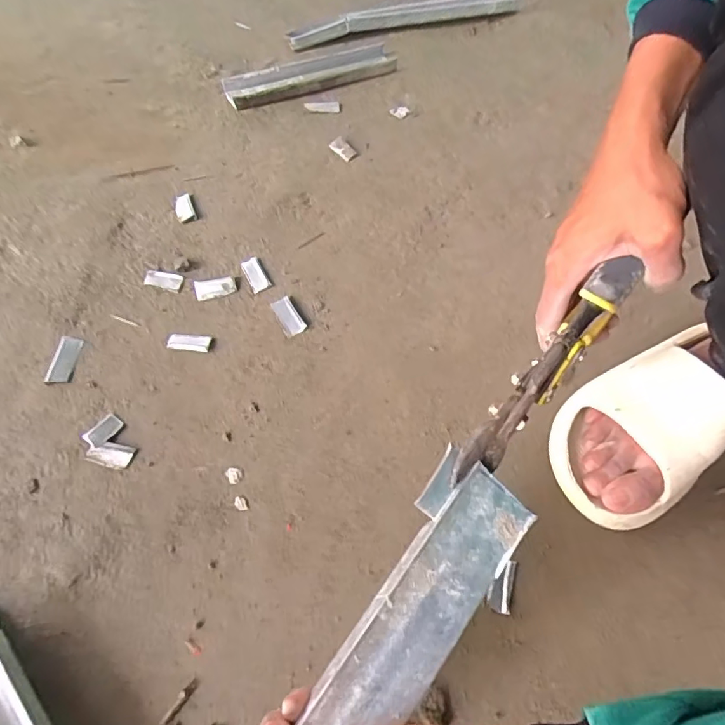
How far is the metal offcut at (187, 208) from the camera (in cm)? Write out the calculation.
Opposite edges: (181, 195), (188, 222)
Actual size ≈ 3.3 cm
Size in the image = sqrt((188 - 181)^2 + (222 - 195)^2) = 28 px
Focal length ≈ 500 px
Distance from the camera = focal length * actual size / size in the image = 500 * 3.3 / 28 = 58.9 cm
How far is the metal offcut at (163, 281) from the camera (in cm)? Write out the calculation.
Opposite edges: (144, 277), (183, 285)
Actual size ≈ 4.3 cm
Size in the image = sqrt((183 - 144)^2 + (285 - 277)^2) = 40 px
Distance from the camera = focal length * actual size / size in the image = 500 * 4.3 / 40 = 53.8 cm
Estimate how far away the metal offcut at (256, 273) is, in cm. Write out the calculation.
Opposite edges: (247, 260), (263, 291)
Actual size ≈ 3.8 cm
Size in the image = sqrt((263 - 247)^2 + (291 - 260)^2) = 35 px
Distance from the camera = focal length * actual size / size in the image = 500 * 3.8 / 35 = 54.3 cm
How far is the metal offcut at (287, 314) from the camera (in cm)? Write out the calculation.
Opposite edges: (279, 299), (299, 334)
Actual size ≈ 4.2 cm
Size in the image = sqrt((299 - 279)^2 + (334 - 299)^2) = 40 px
Distance from the camera = focal length * actual size / size in the image = 500 * 4.2 / 40 = 52.5 cm
